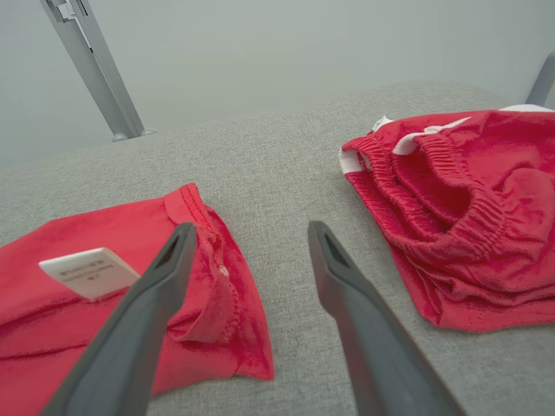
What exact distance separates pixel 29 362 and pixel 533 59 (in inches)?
38.28

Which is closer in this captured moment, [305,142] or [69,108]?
[305,142]

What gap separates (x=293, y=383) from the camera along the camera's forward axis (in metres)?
0.130

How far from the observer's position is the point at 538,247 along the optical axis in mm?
124

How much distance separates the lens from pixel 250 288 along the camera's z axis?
0.151 meters

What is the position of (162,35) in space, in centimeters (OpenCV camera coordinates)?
(-20.8, -31.4, 49.0)

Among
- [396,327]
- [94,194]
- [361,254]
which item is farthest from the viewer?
[94,194]

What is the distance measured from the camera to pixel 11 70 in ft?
1.546

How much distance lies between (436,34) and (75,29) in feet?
2.261

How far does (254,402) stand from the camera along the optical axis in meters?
0.125

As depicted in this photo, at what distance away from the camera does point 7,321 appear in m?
0.126

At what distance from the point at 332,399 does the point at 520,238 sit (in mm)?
103

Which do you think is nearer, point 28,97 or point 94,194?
point 94,194

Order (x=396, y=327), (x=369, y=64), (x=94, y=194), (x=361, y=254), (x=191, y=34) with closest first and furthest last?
(x=396, y=327), (x=361, y=254), (x=94, y=194), (x=191, y=34), (x=369, y=64)

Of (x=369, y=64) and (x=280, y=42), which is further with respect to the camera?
(x=369, y=64)

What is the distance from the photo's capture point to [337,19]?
536 mm

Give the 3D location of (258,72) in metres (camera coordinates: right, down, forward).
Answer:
(-0.038, -0.274, 0.571)

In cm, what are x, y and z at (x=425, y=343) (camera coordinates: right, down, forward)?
(6.8, 6.3, 14.1)

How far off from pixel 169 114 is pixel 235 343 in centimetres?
57.1

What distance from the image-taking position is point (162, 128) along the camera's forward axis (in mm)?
609

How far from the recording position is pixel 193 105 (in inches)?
23.15

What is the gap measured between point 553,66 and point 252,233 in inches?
34.96

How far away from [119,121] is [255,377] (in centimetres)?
62.4
